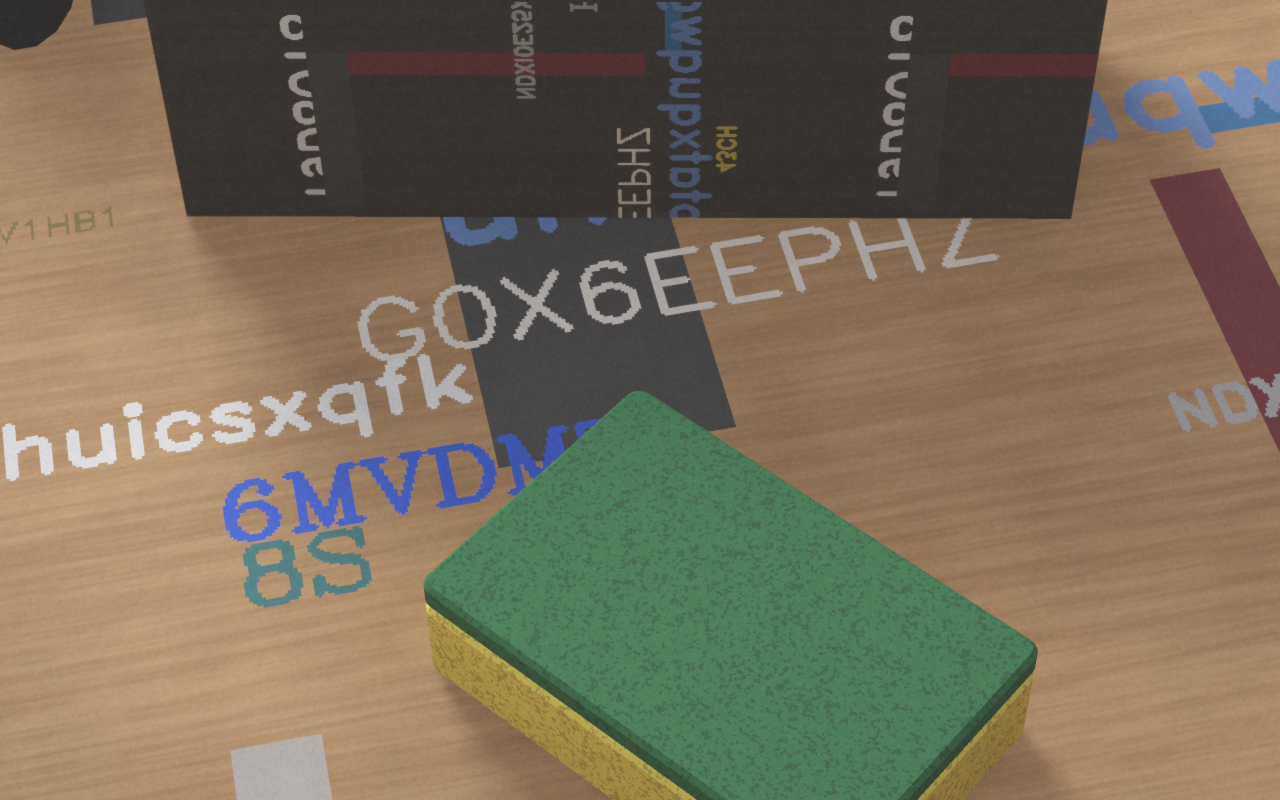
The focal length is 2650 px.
the sponge seen at (719, 632) distance from viewpoint	47.2 centimeters
estimated depth of point (773, 157)	56.0 centimeters
estimated 3D distance, point (754, 76) to the sponge seen at (719, 632)	12.9 centimeters
point (998, 565) observed depth	51.5 centimeters
depth reading for point (35, 16)	45.7 centimeters
